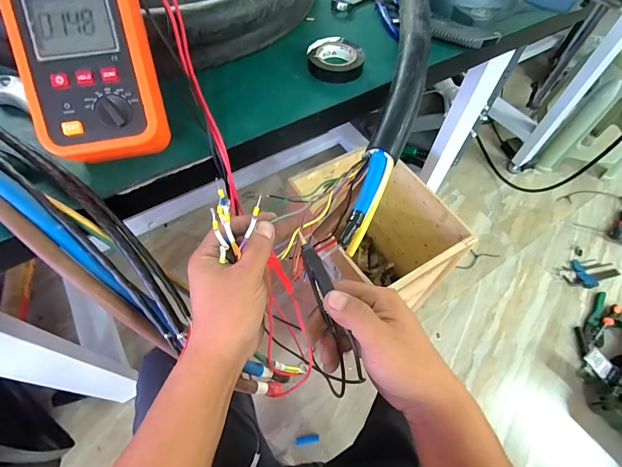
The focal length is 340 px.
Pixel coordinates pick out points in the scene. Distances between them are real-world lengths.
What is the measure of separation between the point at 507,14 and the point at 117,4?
22.57 inches

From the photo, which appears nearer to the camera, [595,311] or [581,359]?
[581,359]

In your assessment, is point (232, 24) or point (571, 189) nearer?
point (232, 24)

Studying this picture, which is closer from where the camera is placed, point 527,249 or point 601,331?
point 601,331

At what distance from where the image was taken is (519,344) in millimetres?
1108

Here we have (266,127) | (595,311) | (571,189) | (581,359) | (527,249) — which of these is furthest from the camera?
(571,189)

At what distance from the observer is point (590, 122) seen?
1.369 m

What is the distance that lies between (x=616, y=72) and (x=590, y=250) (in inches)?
26.33

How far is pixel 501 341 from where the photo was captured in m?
1.116

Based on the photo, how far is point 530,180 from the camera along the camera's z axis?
153.0 centimetres

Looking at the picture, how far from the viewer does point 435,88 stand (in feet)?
4.345

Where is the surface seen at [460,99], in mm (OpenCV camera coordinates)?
(347, -312, 782)

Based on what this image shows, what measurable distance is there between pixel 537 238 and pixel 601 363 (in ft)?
1.652

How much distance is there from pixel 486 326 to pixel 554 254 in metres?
0.455

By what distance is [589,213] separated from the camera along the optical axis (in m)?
1.433

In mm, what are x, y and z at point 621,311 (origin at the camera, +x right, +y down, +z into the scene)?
(1053, 264, 1141)

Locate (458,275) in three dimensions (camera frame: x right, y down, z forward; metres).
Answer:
(0.545, 0.156, 1.245)

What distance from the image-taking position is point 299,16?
1.626ft

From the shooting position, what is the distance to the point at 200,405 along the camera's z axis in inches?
10.05

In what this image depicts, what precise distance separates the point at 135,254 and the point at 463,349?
3.571ft

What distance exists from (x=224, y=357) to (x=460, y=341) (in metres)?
1.052

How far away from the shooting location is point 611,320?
1.128 meters

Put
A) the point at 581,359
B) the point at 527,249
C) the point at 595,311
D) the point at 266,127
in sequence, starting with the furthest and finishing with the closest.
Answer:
the point at 527,249 → the point at 595,311 → the point at 581,359 → the point at 266,127
